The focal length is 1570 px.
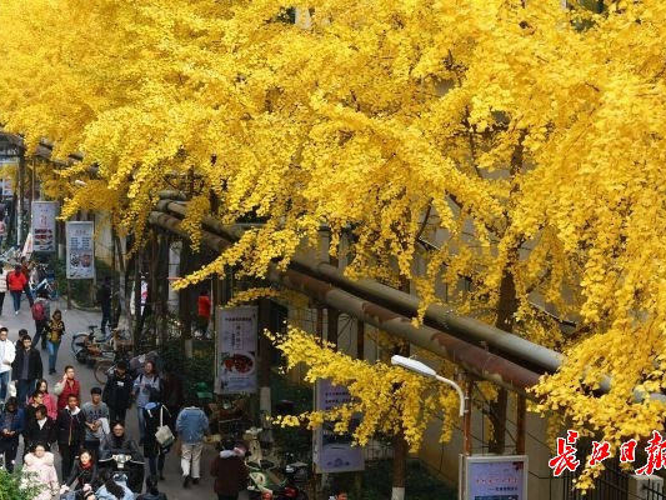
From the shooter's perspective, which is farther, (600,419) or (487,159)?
(487,159)

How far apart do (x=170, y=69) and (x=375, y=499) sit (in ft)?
21.9

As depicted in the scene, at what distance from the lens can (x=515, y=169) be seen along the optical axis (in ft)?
50.4

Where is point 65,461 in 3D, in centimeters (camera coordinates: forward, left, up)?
(2229, 379, -300)

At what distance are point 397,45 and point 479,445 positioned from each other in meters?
7.54

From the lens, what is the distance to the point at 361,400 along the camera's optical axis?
57.7ft

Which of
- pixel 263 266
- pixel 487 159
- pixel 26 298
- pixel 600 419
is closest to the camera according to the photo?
pixel 600 419

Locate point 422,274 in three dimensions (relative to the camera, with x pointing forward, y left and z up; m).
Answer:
(23.77, -1.36, -0.37)

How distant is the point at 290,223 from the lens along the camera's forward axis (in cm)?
1851

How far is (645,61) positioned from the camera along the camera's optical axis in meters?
11.1

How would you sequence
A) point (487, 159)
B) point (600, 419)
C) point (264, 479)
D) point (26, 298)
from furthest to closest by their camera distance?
point (26, 298)
point (264, 479)
point (487, 159)
point (600, 419)

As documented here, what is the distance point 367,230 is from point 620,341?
6.64 m

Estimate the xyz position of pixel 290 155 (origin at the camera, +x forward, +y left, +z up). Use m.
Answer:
(17.65, 0.48, 1.06)

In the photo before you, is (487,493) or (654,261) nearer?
(654,261)

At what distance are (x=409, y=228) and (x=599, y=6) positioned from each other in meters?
4.34

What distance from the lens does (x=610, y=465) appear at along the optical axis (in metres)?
17.6

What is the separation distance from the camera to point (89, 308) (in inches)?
1643

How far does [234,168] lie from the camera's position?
19.4 metres

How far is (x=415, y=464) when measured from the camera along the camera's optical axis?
2402 cm

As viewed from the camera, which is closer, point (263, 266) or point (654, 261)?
point (654, 261)

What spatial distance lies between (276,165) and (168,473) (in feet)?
24.0

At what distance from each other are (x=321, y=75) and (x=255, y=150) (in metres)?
1.25

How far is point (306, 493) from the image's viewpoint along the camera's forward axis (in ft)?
69.6
